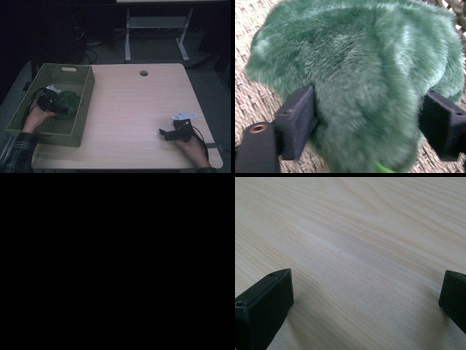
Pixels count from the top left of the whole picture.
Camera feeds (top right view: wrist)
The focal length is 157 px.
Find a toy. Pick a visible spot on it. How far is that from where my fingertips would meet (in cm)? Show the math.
Where the fingertips would meet: at (363, 96), depth ≈ 11.4 cm
Toy: at (359, 82), depth ≈ 8.0 cm
Forward = object depth − fingertip depth = 8.0 − 11.4 = -3.4 cm
Right of the fingertips ≈ -0.5 cm
Down from the fingertips ≈ -1.0 cm
Total distance = √(forward² + right² + down²) = √((-3.4)² + (-0.5)² + (-1.0)²) = 3.6 cm
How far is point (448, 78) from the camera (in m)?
0.088
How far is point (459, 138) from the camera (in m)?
0.068
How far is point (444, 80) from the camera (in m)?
0.087
